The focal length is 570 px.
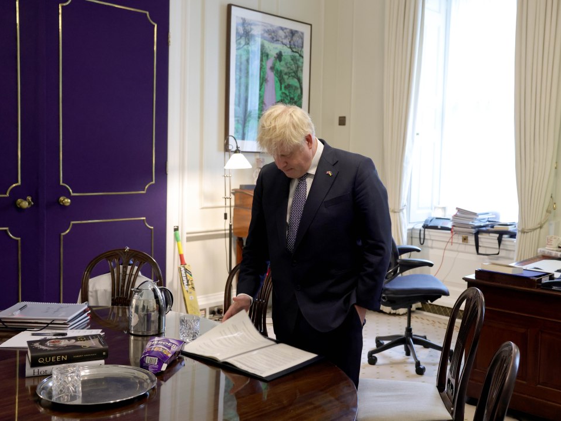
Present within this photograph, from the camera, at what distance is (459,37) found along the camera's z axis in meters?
4.81

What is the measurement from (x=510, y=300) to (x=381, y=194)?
133 centimetres

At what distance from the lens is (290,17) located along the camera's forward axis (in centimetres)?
515

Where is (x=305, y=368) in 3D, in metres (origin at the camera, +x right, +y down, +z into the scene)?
(0.07, 0.46, 1.66)

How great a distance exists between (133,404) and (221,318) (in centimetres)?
331

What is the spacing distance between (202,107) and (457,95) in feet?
7.13

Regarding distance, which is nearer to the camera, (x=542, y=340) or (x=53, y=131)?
(x=542, y=340)

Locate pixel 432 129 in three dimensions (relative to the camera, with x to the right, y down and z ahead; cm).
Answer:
(134, -72, 500)

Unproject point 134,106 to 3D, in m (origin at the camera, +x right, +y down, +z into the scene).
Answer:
(-1.04, -0.74, 4.02)

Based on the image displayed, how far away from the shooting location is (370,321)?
15.5ft

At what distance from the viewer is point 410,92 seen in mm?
4753

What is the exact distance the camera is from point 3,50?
11.2 ft

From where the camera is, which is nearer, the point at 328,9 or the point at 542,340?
the point at 542,340

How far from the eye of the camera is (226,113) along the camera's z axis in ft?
15.3

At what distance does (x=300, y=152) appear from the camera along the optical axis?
198 cm

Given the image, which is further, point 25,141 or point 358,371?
point 25,141

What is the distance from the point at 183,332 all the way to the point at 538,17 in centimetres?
340

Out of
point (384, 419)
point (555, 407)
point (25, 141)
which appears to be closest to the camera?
point (384, 419)

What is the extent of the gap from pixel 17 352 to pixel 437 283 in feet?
9.03

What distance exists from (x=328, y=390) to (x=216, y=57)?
3571mm

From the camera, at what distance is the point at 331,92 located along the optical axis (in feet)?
17.9

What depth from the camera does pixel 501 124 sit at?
15.0 feet

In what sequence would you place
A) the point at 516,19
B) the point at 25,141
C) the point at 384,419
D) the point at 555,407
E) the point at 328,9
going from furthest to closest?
the point at 328,9
the point at 516,19
the point at 25,141
the point at 555,407
the point at 384,419
